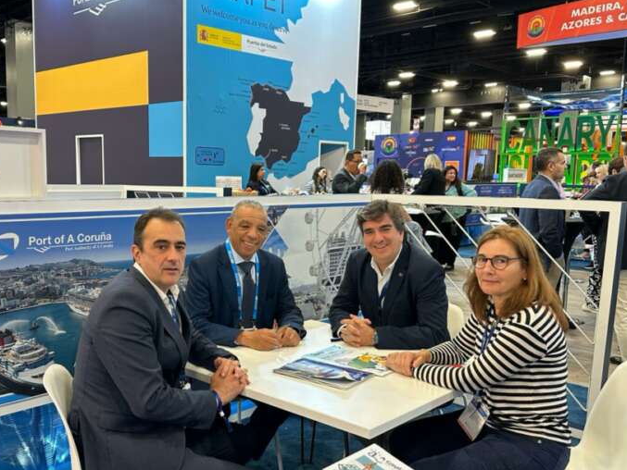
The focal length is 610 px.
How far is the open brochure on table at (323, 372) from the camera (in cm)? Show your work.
Opposite edges: (274, 369), (372, 374)
Actual size ≈ 33.5 cm
Apparent size = sqrt((372 - 274)^2 + (374 - 369)^2) = 98 px
Distance = focal length * actual size / apparent size = 610 * 33.5 / 98 = 208.5 cm
